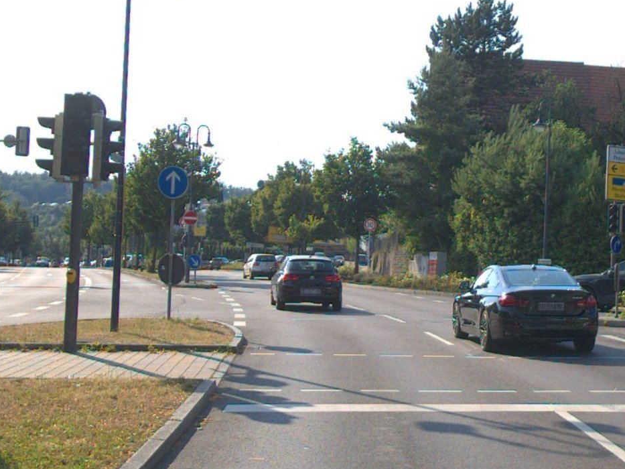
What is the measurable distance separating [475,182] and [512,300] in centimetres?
3091

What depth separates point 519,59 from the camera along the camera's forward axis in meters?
62.4

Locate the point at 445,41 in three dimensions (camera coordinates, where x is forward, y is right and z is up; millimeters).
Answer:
(57038, 7051, 9728)

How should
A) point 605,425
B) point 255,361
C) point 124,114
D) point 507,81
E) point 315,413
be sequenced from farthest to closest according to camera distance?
1. point 507,81
2. point 124,114
3. point 255,361
4. point 315,413
5. point 605,425

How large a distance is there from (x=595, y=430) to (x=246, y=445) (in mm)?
3114

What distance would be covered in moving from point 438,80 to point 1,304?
33.0m

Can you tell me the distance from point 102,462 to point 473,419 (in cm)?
404

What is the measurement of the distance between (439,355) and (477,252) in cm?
3059

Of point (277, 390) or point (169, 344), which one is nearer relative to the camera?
point (277, 390)

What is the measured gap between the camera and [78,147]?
1580cm

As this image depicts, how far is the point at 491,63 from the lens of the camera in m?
63.4

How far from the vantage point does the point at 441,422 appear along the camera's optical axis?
9731mm

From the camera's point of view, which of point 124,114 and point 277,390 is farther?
point 124,114

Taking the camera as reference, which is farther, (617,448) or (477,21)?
(477,21)

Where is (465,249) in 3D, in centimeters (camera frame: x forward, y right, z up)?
(4795, 682, -64)

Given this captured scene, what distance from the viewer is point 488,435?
9095 millimetres

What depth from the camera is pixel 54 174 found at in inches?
629

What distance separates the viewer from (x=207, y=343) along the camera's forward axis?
16.7 m

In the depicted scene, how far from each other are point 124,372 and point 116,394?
265 centimetres

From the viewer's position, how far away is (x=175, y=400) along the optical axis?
1034cm

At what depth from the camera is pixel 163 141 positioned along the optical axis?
192ft

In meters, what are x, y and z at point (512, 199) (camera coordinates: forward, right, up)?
(43.83, 8.20, 1.37)

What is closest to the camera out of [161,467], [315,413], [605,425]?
[161,467]
